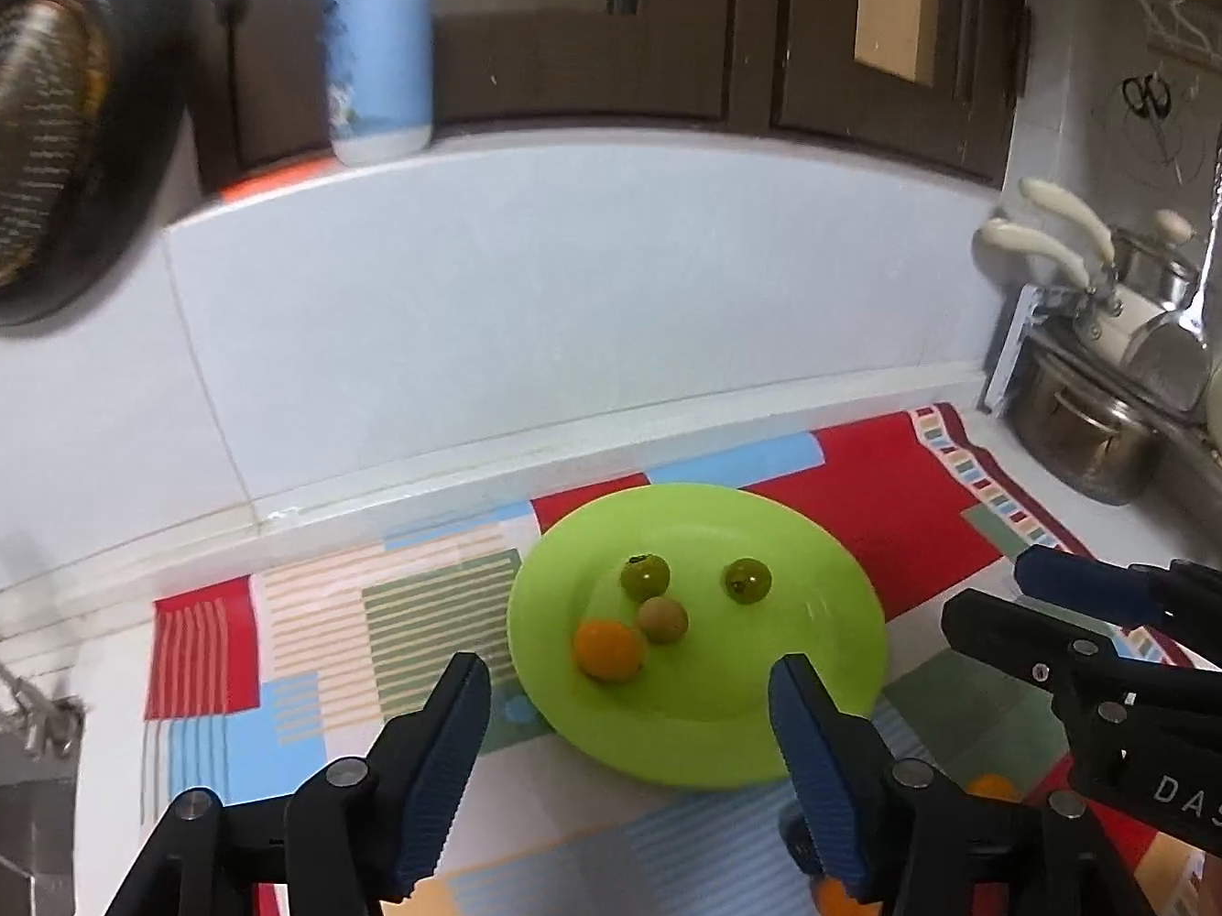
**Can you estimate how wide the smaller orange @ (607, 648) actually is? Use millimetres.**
35 millimetres

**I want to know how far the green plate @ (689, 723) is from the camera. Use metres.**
0.269 metres

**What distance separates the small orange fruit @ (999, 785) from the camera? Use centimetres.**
21.3 centimetres

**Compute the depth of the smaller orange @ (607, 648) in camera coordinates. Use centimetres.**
27.5 centimetres

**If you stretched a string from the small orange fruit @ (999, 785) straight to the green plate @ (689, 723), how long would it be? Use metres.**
0.168 metres

